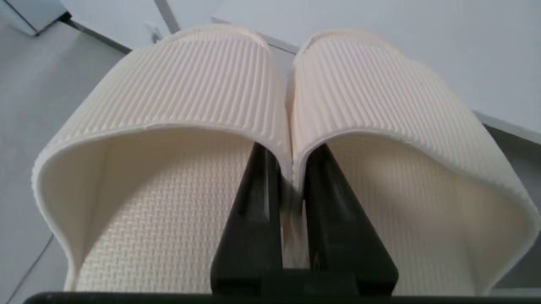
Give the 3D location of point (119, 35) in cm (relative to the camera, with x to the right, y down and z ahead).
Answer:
(-65.2, -50.2, 120.1)

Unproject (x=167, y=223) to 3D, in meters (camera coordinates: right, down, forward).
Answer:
(-0.060, 0.045, 0.165)

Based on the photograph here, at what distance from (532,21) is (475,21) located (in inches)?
2.27

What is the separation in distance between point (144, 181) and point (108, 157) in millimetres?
28

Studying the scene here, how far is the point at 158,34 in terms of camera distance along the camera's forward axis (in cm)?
100.5

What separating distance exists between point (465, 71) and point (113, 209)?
33.4cm

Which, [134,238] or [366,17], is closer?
[134,238]

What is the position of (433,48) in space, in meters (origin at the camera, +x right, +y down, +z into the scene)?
(0.177, -0.109, 0.291)

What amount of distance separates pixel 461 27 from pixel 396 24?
7.0 centimetres

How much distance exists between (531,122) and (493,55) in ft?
0.293

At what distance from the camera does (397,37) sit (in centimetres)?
30.5

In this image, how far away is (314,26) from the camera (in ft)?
1.076

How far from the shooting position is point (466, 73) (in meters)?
0.267

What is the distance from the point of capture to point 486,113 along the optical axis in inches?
9.39

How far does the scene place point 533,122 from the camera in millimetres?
230

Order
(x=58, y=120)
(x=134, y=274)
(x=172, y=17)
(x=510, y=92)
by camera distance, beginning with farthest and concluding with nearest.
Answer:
(x=58, y=120) > (x=172, y=17) > (x=510, y=92) > (x=134, y=274)

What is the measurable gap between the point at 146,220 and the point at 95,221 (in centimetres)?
3.5

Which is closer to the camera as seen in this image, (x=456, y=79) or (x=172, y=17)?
(x=456, y=79)

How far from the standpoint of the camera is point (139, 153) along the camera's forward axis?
0.621 ft

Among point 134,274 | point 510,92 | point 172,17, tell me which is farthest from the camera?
point 172,17

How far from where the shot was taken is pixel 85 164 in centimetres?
16.7

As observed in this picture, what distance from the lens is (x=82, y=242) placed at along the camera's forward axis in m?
0.169
